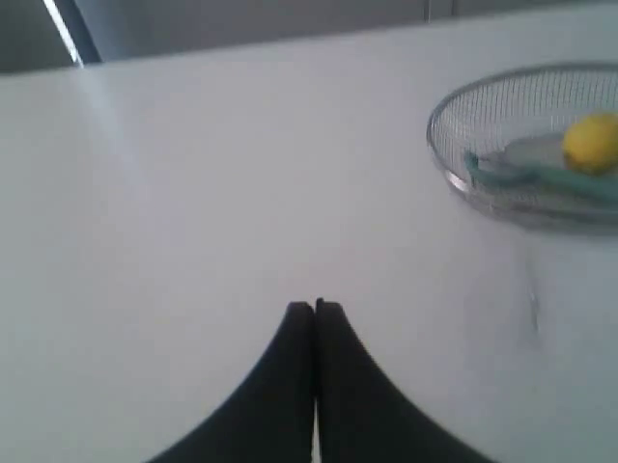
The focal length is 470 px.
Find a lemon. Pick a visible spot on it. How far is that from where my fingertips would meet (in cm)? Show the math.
Where the fingertips would meet: pixel (313, 336), depth ≈ 12.0 cm
Lemon: pixel (593, 142), depth ≈ 45.7 cm
Ahead = object depth - fingertip depth = 45.7 - 12.0 = 33.7 cm
Right of the fingertips ≈ 27.0 cm
Down from the fingertips ≈ -9.6 cm
Distance = √(ahead² + right² + down²) = √(33.7² + 27.0² + (-9.6)²) = 44.2 cm
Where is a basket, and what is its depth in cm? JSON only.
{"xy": [438, 158], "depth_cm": 46.7}
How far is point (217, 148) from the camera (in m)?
0.611
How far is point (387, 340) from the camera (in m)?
0.390
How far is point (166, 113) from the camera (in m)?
0.685
